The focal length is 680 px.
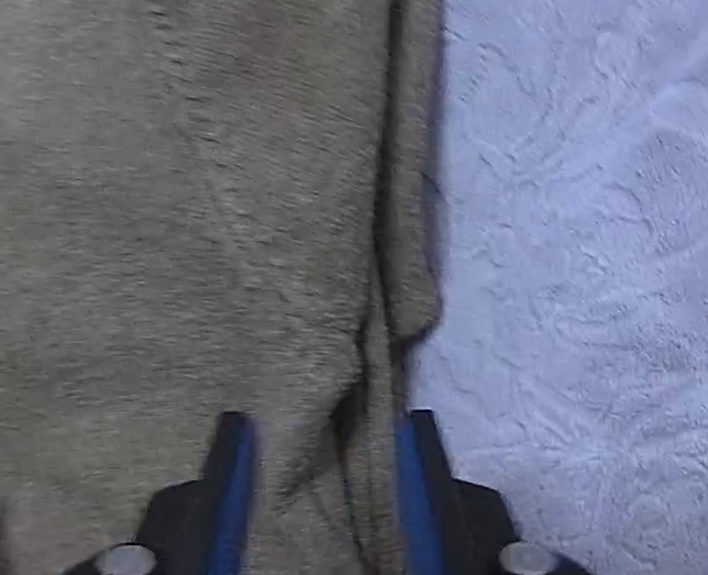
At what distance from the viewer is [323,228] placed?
174 mm

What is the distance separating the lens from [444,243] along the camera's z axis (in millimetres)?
208

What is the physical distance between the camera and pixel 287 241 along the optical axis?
0.578 ft

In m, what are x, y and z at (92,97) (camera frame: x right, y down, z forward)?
(-0.083, -0.060, 0.199)

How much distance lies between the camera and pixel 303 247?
17.5cm

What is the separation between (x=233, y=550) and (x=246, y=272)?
10.3 centimetres

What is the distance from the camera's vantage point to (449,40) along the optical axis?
0.681 ft

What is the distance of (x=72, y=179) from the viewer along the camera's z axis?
0.200m

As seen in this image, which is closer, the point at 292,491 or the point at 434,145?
the point at 292,491

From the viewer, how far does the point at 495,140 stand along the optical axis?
20.2 cm

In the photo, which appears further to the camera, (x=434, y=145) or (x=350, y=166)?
(x=434, y=145)

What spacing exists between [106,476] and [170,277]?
0.220 feet

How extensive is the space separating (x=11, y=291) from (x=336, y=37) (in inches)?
5.26

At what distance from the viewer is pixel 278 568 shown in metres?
0.172

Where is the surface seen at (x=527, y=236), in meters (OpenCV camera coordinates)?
(0.051, -0.015, 0.196)

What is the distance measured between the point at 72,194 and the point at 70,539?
0.114 metres

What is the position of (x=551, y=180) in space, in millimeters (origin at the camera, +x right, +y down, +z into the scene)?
(59, -31, 196)

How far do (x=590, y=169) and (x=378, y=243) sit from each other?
67 millimetres

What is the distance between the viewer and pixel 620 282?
181 millimetres

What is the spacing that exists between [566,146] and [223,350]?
117mm
